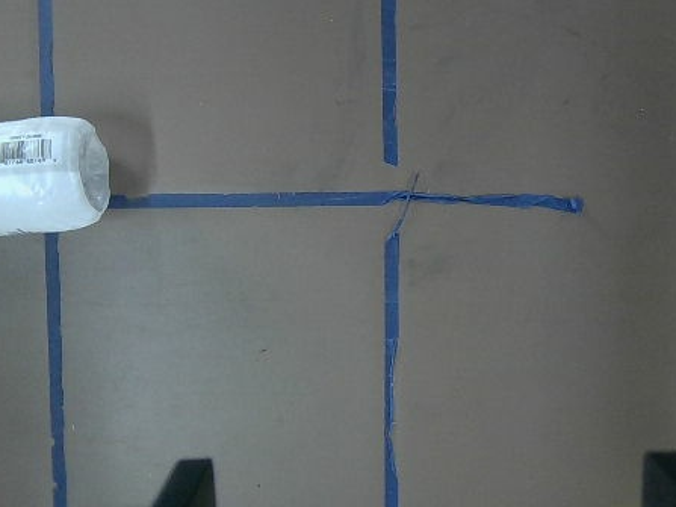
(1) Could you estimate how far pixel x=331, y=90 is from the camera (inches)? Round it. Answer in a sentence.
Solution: It's about 19 in away.
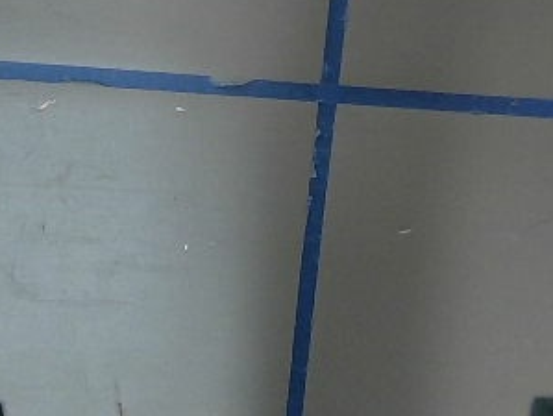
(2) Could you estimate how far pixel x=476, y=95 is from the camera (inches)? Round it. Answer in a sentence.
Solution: It's about 19 in away.
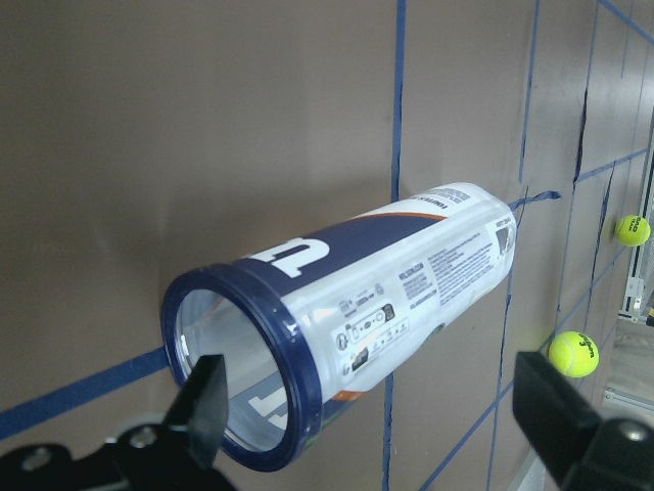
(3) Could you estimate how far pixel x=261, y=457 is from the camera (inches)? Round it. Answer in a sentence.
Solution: It's about 7 in away.
